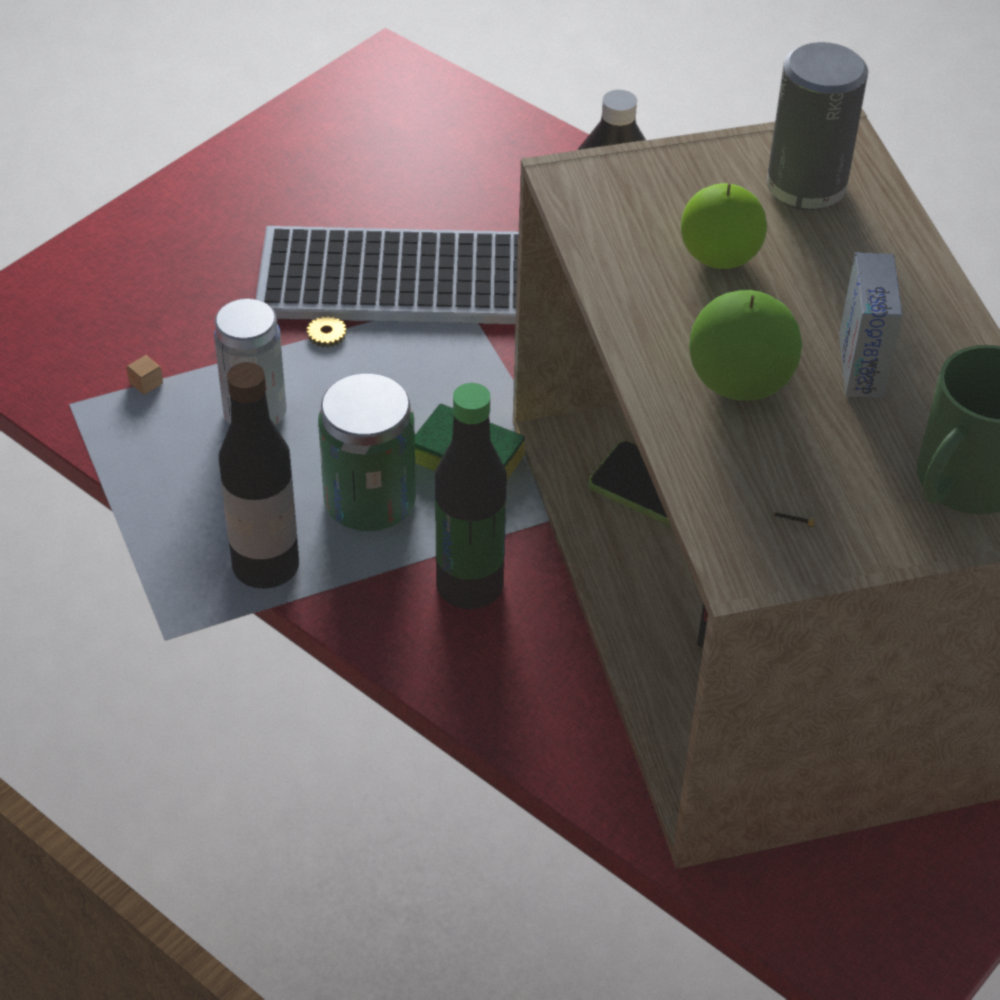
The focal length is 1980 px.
Could you estimate how far the block at (144, 374) is from the camera? In metres, please.
Answer: Roughly 1.89 meters.
Kindly provide the distance between the jar at (254, 343) and the block at (144, 374). In metres, please.
Answer: Roughly 0.16 meters.
Tell me the distance between the box at (870, 325) and the keyboard at (389, 274). In metres, please.
Answer: Roughly 0.70 meters.
How long would a straight line from point (497, 228) to point (989, 713) be? In metres, please.
Answer: Roughly 0.82 meters.
Give the depth of point (90, 145) relative to the camera. In metres, please.
Answer: Roughly 3.44 meters.
Depth of point (497, 228) from the viewer? In metres, please.
Answer: Roughly 2.08 meters.
